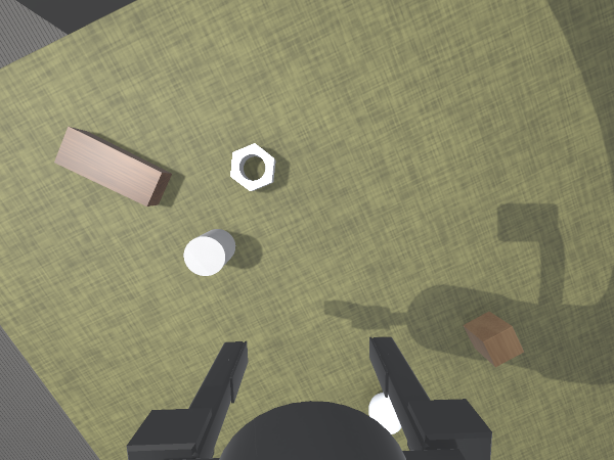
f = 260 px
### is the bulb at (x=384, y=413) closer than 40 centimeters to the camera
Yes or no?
yes

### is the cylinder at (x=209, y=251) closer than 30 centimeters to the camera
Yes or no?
yes

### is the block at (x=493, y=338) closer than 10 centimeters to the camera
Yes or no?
no

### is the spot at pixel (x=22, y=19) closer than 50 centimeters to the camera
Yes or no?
no

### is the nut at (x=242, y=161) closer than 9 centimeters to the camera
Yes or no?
no

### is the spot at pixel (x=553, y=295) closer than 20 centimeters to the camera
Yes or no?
no

